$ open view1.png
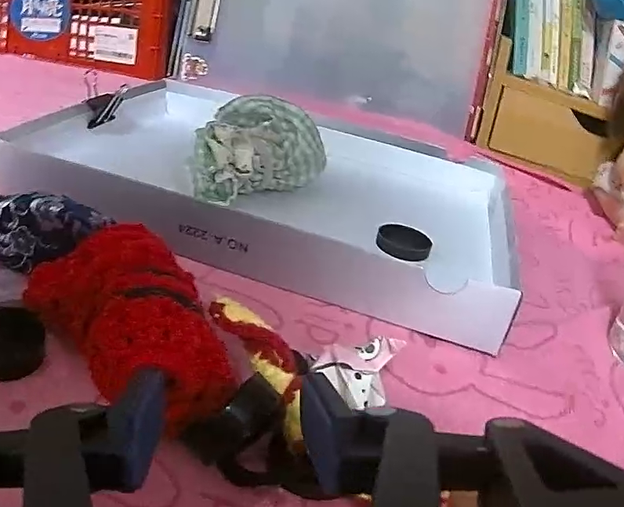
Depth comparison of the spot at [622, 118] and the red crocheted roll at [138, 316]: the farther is the spot at [622, 118].
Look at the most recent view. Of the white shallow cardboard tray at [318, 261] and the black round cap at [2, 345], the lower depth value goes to the black round cap.
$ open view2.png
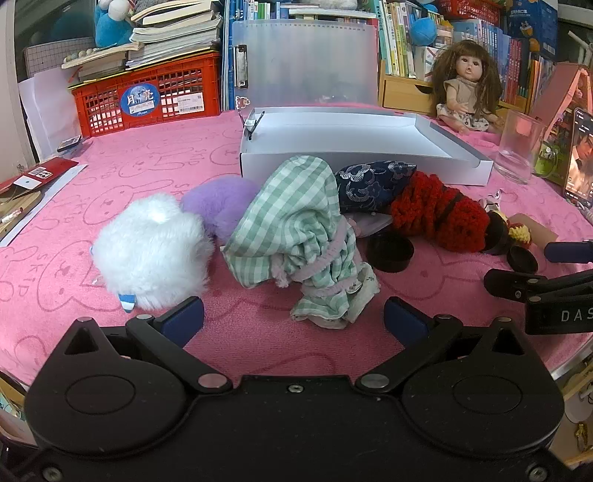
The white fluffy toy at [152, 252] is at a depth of 0.14 meters.
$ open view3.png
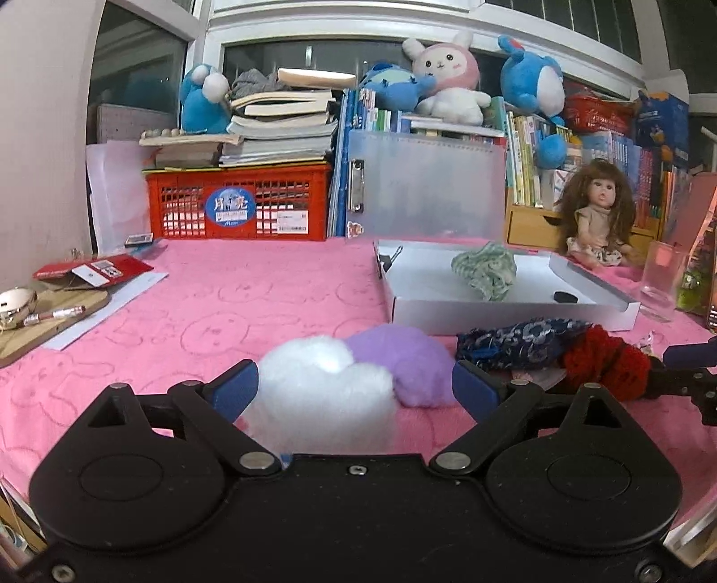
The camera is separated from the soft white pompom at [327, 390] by 0.15 meters.
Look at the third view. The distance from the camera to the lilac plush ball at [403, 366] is 0.19 meters.
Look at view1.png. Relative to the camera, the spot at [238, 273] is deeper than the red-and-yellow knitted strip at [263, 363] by 0.10 meters.
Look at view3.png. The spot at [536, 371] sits 0.20 meters from the camera.
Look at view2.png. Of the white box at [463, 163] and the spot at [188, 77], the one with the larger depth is the spot at [188, 77].
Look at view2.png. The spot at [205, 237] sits 0.16 meters from the camera.
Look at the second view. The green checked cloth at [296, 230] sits 0.12 meters from the camera.
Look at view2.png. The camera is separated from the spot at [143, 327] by 0.08 meters.
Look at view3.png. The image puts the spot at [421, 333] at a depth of 0.22 meters.
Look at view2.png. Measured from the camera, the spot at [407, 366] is 0.06 meters away.
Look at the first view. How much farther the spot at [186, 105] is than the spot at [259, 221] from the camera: 0.23 meters.
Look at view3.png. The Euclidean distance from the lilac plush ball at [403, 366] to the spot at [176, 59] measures 0.90 meters.
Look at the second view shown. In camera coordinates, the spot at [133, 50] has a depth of 0.43 meters.
